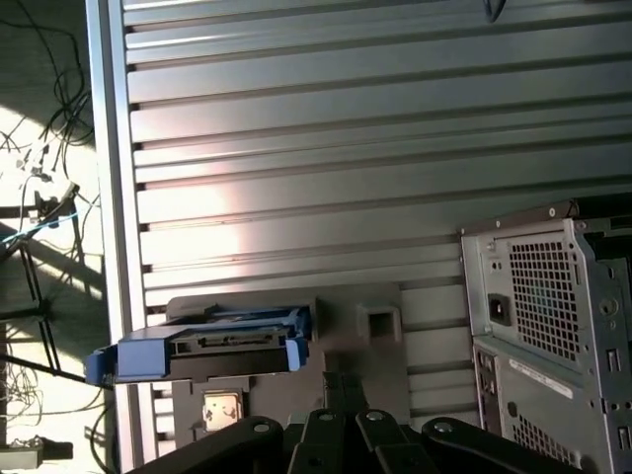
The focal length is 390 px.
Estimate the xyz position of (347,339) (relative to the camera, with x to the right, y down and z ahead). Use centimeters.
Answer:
(2.9, 9.0, 36.2)

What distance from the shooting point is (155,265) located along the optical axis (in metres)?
0.375

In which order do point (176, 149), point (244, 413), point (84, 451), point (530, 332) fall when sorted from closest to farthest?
point (530, 332)
point (244, 413)
point (176, 149)
point (84, 451)

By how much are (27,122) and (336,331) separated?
1353 millimetres

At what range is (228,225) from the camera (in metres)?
0.375

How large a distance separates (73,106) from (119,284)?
1140 millimetres

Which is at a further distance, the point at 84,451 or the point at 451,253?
the point at 84,451

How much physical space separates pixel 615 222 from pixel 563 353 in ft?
0.286

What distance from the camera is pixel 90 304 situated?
3.971 feet

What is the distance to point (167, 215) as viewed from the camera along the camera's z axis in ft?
1.233

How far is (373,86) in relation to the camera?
0.378 m

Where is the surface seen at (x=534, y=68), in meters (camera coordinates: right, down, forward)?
(0.214, -0.170, 0.378)

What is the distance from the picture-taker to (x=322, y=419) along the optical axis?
0.111 meters

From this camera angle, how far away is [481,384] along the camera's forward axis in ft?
1.131

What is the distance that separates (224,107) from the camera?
37.9cm

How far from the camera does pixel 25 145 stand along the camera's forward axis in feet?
4.006

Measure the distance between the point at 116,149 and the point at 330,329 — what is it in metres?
0.271

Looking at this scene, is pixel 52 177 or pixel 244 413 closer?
pixel 244 413

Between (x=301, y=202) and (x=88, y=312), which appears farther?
(x=88, y=312)

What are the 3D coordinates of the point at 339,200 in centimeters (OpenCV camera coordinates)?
(2.2, -3.9, 37.4)

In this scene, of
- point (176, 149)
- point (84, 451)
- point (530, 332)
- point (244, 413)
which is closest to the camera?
point (530, 332)

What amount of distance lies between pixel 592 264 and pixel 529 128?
0.226 metres

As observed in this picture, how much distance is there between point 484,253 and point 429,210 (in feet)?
0.208
